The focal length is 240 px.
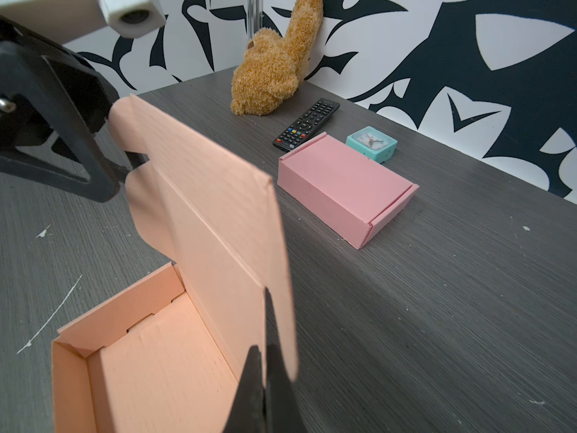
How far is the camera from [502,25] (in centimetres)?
40.0

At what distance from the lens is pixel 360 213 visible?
0.940ft

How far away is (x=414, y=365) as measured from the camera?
227 mm

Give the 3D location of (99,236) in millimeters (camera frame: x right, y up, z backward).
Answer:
(-240, -24, -285)

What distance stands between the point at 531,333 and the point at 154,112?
0.36 meters

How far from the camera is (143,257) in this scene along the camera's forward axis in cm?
27.1

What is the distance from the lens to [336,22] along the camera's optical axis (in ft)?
1.85

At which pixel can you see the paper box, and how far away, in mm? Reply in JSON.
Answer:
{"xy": [142, 367], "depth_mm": 200}

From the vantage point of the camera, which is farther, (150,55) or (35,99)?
(150,55)

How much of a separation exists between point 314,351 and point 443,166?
1.199 feet

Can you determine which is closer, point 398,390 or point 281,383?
point 281,383

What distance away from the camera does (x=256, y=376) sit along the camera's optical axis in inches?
2.92

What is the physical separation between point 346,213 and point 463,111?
1.147 feet

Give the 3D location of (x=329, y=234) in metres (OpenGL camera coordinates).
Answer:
(0.050, -0.022, -0.316)

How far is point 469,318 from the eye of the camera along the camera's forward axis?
0.858 feet

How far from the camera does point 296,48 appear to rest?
1.583 feet

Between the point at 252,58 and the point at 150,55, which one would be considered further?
the point at 150,55

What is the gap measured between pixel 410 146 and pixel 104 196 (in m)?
0.48
